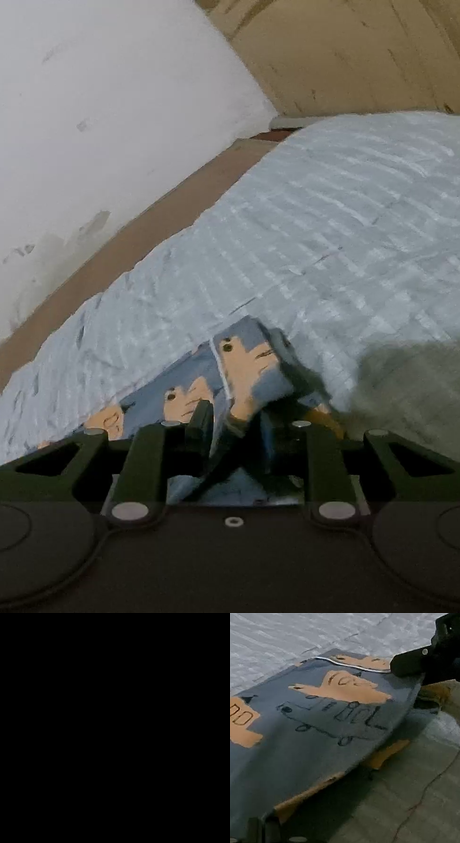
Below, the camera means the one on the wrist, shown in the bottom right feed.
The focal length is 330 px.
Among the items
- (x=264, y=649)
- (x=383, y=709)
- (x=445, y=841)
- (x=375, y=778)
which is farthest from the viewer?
(x=264, y=649)

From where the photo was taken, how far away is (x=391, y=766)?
21.5cm

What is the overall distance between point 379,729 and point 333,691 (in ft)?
0.19

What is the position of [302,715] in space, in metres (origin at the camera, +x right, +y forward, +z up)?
(-0.031, 0.237, 0.009)

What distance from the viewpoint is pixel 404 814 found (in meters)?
0.19

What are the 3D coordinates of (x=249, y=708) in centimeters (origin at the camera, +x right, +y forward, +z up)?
(-7.4, 24.4, 1.6)

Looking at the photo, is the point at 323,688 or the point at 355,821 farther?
the point at 323,688

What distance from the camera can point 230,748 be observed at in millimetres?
211

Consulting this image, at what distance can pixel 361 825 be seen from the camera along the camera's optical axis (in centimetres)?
17.9

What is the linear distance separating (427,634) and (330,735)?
25.3cm

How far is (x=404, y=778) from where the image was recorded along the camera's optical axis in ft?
0.68

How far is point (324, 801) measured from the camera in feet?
0.61

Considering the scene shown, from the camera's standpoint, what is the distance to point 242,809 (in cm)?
17.2

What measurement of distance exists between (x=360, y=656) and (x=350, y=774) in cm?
17.6

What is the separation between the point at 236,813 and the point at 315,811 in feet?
0.15

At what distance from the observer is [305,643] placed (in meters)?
0.37

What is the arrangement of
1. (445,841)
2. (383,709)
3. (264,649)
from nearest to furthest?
(445,841), (383,709), (264,649)

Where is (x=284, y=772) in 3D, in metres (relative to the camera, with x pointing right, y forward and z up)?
(-0.036, 0.193, -0.027)

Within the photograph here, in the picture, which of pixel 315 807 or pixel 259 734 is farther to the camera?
pixel 259 734

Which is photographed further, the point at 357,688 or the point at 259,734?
the point at 357,688

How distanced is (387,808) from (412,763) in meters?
0.04

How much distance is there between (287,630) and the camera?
15.69 inches

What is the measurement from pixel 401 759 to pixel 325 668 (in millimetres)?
125
